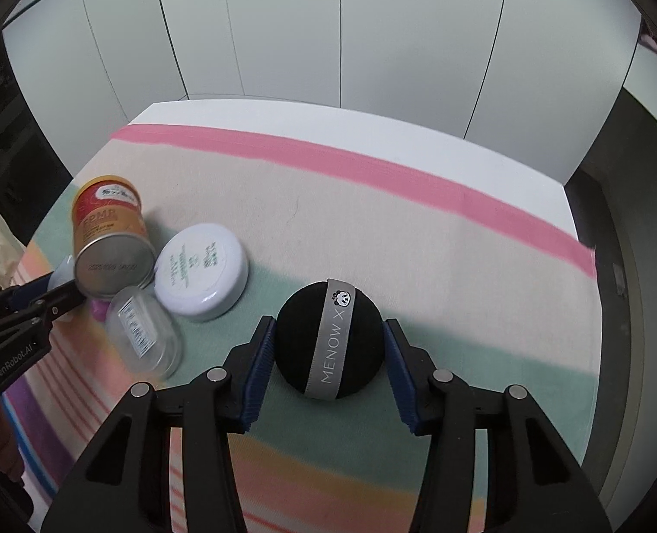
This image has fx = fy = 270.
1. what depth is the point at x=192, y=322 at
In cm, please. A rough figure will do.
13
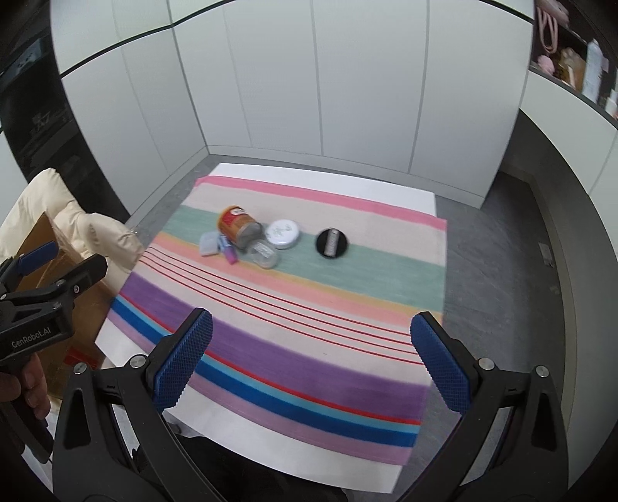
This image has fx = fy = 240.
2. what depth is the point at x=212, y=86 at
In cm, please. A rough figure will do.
110
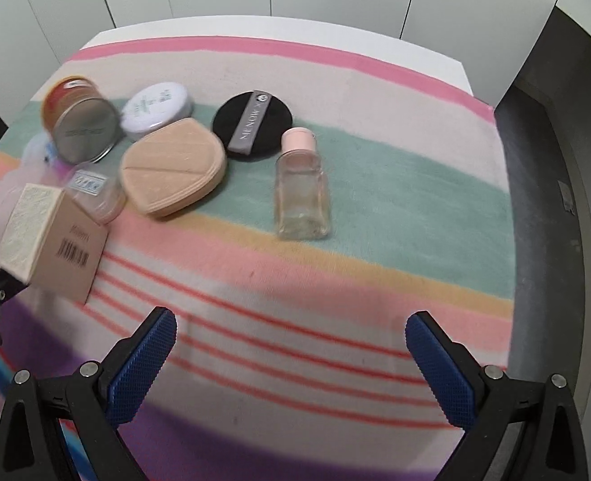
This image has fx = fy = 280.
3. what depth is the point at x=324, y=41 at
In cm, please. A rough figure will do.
23
